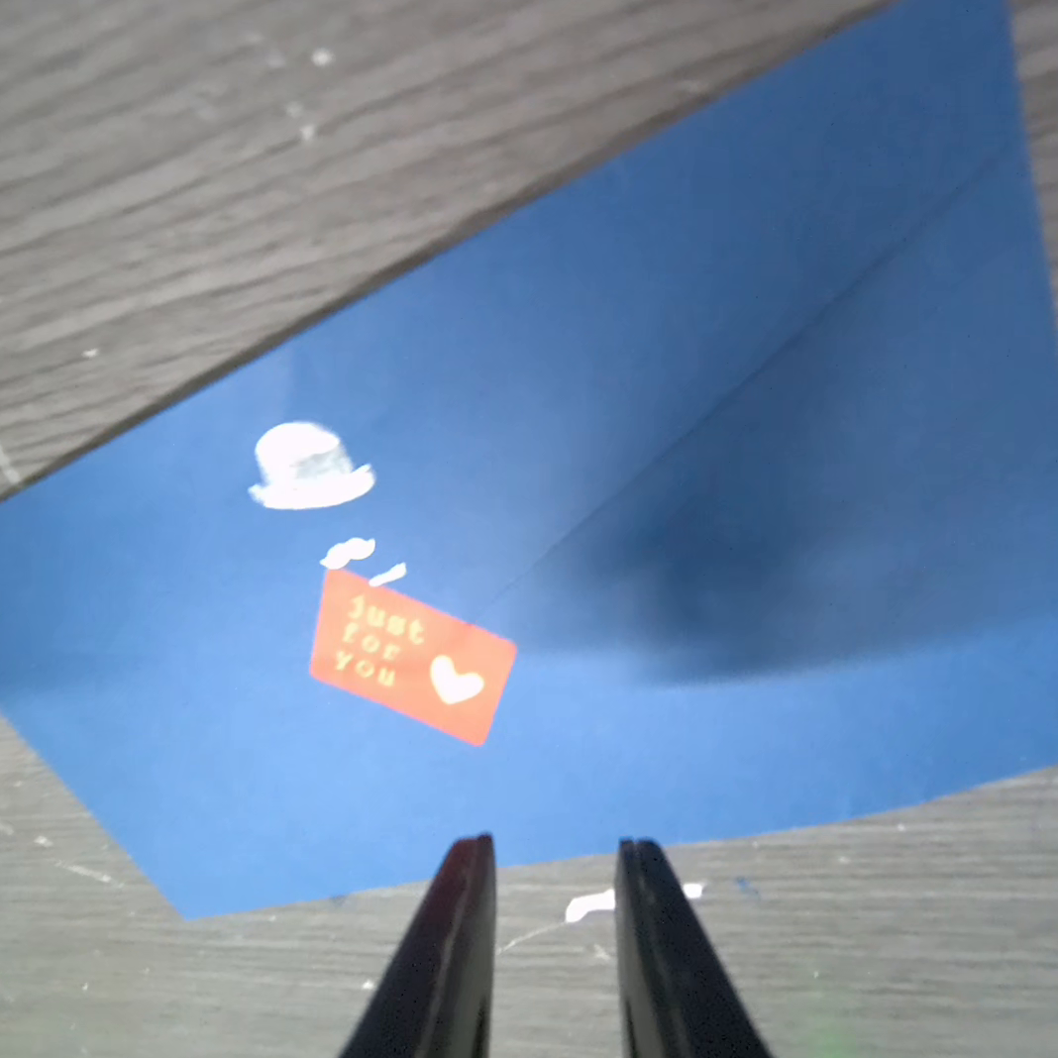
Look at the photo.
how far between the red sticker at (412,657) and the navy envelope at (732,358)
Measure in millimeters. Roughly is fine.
My estimate is 78mm.
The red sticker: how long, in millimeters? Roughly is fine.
Probably 37mm.
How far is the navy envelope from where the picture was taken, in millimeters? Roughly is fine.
About 92mm from the camera.
